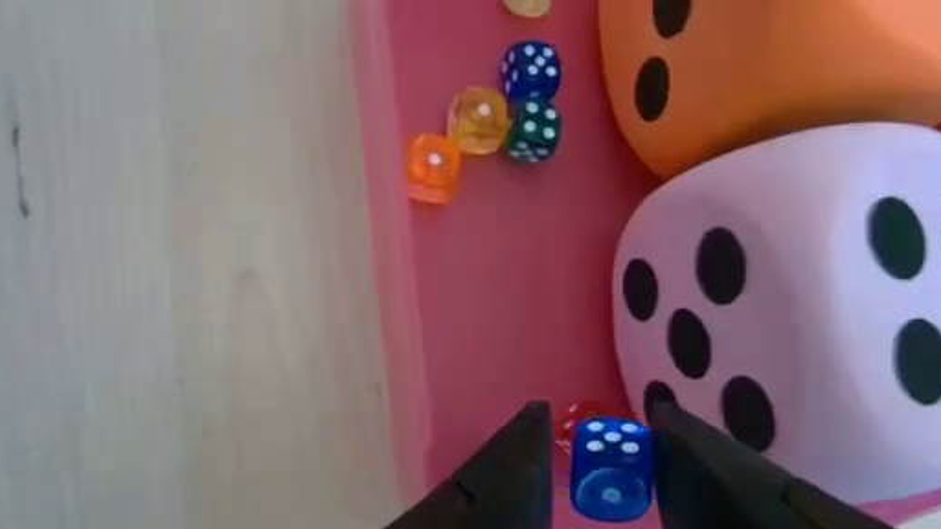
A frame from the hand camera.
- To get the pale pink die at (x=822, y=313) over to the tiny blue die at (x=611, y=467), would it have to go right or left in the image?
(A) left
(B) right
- (A) left
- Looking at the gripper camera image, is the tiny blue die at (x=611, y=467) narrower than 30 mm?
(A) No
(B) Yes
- (B) Yes
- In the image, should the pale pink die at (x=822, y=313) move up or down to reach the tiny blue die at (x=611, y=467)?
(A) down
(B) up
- (A) down
